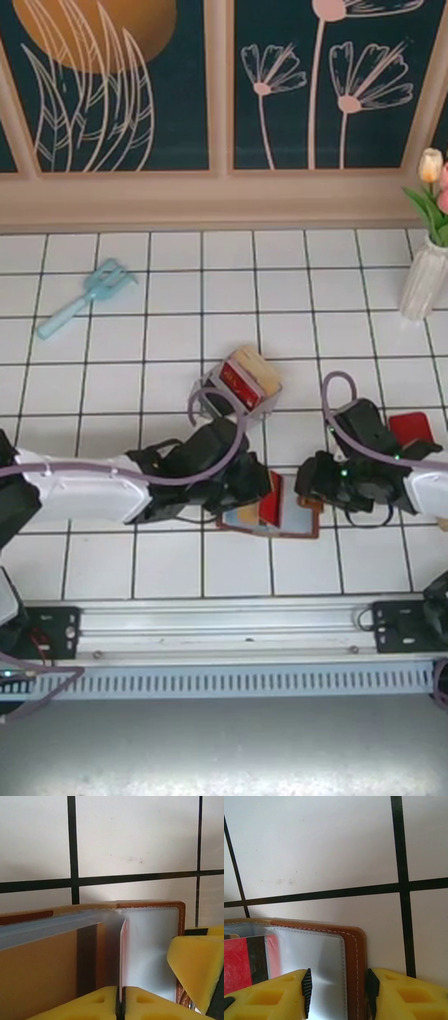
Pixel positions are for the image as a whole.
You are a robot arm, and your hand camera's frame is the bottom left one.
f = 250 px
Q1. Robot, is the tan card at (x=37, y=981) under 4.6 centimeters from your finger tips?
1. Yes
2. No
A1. 1

